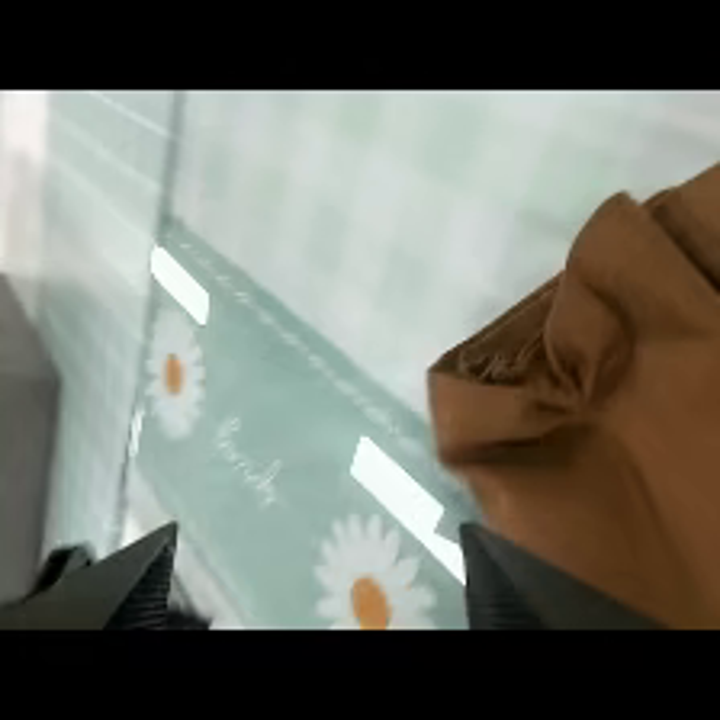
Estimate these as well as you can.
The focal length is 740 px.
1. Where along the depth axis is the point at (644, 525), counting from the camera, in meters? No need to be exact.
Around 0.30 m.
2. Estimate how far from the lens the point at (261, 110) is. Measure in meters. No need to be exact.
Roughly 0.52 m from the viewpoint.
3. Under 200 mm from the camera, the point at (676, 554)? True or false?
false
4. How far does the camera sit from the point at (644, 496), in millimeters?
About 299 mm.
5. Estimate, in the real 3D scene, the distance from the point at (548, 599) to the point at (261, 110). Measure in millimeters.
Straight line: 455 mm.
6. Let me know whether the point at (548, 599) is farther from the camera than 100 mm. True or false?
true
